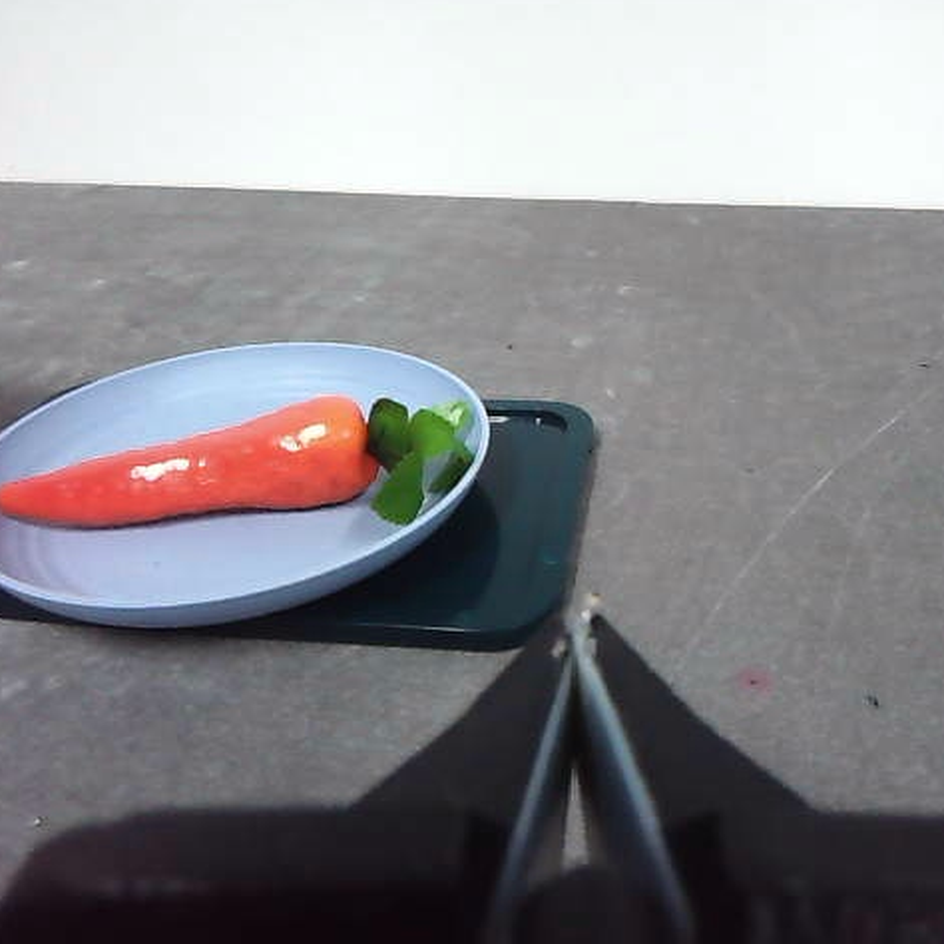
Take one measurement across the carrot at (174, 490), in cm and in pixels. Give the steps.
Physical size: about 11.6 cm
Endpoints: (58, 523), (367, 438)
Size in the image = sqrt((367 - 58)^2 + (523 - 438)^2) = 320 px
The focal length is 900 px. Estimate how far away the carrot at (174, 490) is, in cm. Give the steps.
Depth = focal length * physical size / size in the image = 900 * 11.6 / 320 = 32.6 cm
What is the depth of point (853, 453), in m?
0.401
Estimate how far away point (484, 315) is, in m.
0.534
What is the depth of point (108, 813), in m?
0.246
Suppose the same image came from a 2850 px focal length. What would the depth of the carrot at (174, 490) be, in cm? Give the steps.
Depth = focal length * physical size / size in the image = 2850 * 11.6 / 320 = 103.3 cm
